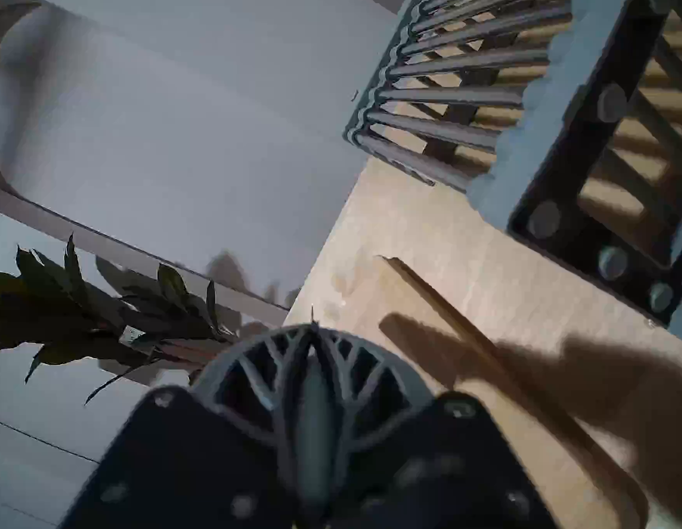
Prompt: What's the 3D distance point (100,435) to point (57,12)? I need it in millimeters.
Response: The distance from point (100,435) to point (57,12) is 2035 millimeters.

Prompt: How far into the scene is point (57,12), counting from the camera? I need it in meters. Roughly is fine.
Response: The z-distance from the camera to point (57,12) is 1.15 meters.

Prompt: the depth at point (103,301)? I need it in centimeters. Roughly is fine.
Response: The depth of point (103,301) is 139 centimeters.

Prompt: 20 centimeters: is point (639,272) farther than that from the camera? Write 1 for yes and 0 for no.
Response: 0

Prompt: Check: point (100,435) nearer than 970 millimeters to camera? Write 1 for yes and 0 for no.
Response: 0

